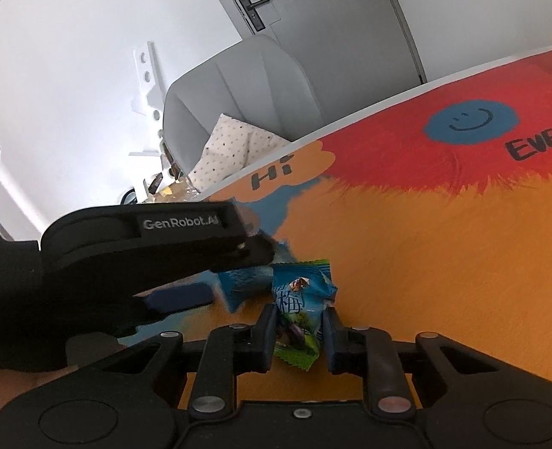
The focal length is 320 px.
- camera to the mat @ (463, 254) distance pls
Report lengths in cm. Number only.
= 15.4
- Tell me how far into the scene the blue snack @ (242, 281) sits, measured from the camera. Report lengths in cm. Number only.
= 19.3
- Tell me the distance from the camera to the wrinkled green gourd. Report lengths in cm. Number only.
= Not in the image.
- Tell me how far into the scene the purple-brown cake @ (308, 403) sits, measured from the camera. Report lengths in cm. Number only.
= Can't see any purple-brown cake.
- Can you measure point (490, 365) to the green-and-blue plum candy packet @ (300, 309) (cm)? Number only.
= 8.2
